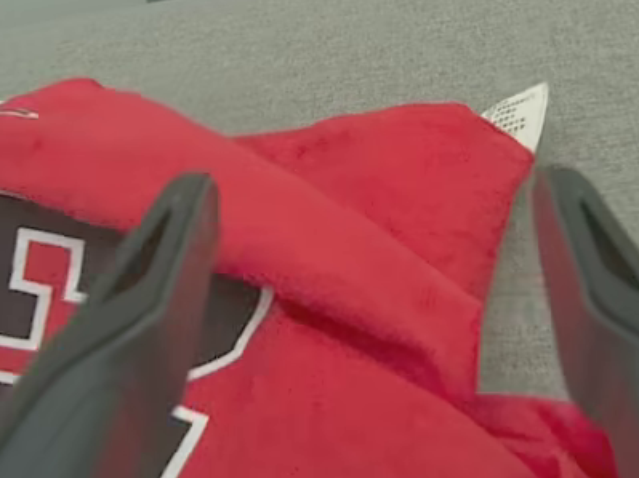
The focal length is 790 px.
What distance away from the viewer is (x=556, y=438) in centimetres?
17.7

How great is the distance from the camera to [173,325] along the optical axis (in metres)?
0.088

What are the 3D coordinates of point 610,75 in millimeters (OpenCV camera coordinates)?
(103, -57, 268)

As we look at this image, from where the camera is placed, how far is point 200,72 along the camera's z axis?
0.334 m

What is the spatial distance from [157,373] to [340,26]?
0.906 feet

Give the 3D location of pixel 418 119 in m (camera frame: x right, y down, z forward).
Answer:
(0.029, -0.035, 0.224)

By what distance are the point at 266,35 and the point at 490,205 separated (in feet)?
0.561

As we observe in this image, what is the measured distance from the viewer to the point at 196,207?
0.097 metres

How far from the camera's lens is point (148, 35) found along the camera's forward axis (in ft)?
1.237

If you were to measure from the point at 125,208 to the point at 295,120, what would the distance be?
11.0 cm

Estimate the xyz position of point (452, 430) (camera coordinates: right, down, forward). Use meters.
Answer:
(0.028, 0.039, 0.168)

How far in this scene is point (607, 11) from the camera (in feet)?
0.976

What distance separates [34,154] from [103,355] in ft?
0.452

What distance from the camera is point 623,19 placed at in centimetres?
29.2

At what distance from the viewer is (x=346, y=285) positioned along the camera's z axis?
0.595ft

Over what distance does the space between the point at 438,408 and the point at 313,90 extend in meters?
0.163

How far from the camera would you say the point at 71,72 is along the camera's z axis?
0.361 metres
